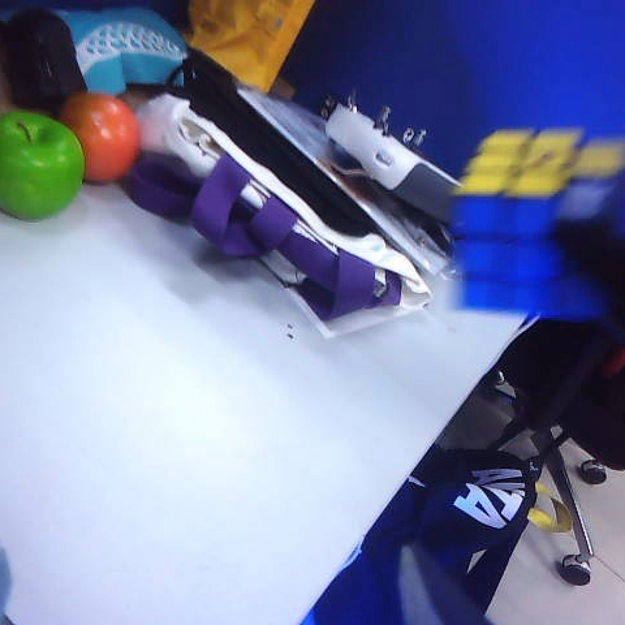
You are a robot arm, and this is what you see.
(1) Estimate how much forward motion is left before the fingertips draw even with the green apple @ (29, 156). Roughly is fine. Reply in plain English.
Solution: Depth-wise, along the approach, the green apple @ (29, 156) lies in front of the fingers by 38cm.
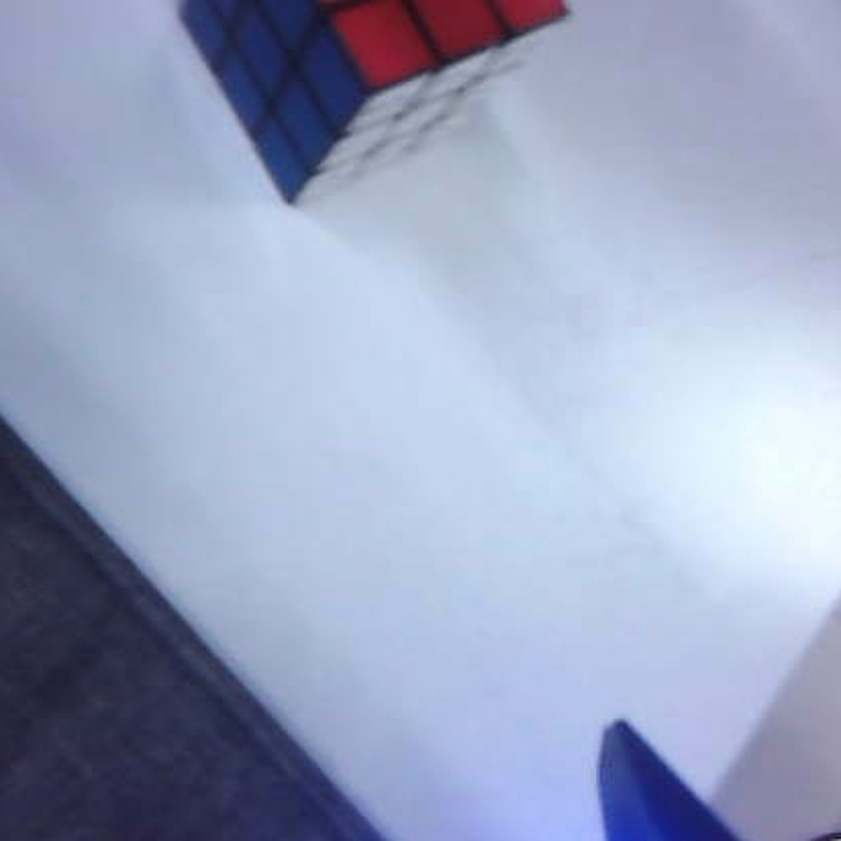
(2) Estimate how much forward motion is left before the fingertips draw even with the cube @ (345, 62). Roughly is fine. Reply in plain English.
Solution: Depth-wise, along the approach, the cube @ (345, 62) lies in front of the fingers by 13cm.
